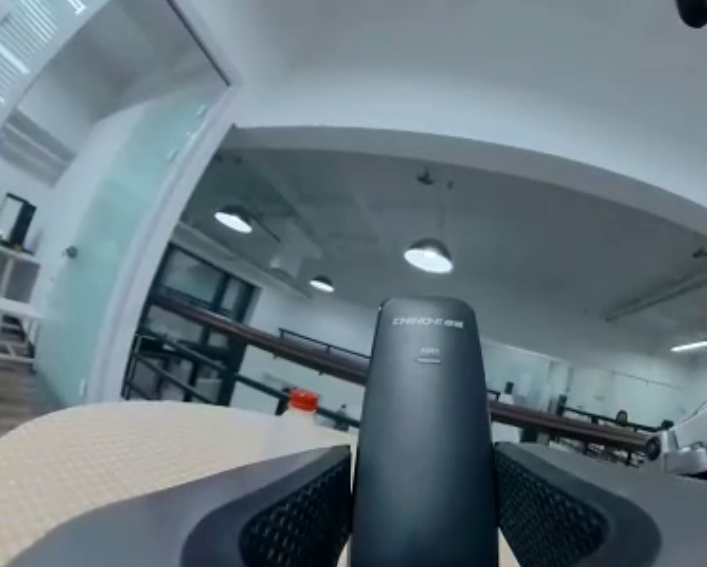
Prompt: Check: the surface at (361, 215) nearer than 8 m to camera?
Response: yes

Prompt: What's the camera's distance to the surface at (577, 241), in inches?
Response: 126.8 in from the camera.

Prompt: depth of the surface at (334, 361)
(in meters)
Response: I'd estimate 1.155 m.

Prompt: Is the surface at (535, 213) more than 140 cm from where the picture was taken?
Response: yes

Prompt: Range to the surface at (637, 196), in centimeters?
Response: About 93.8 cm from the camera.

